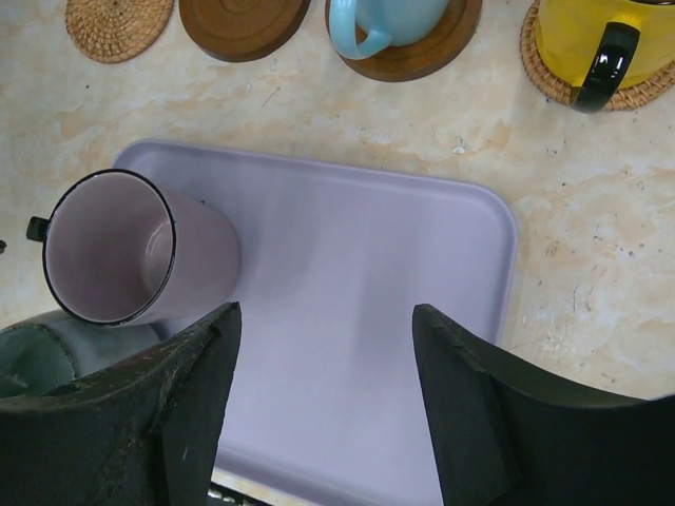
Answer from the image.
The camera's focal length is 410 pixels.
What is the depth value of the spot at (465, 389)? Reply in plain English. The depth of the spot at (465, 389) is 9.2 centimeters.
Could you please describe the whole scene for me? A pale lavender tray lies on a cream and tan marbled surface, with a dusky purple mug and a grey-green cup at its left side. Along the top are round woven and wooden coasters, with a light blue cup and a yellow mug resting on two of them. Two dark gripper fingers reach in from the bottom of the view.
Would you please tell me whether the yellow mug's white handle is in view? Its handle is in view, but it's black.
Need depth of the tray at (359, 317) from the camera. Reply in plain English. The z-distance from the camera to the tray at (359, 317) is 27.7 centimeters.
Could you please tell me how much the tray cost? I'm sorry, but I can't tell the tray's price from a photo.
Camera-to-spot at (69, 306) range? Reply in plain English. The spot at (69, 306) has a depth from the camera of 23.0 centimeters.
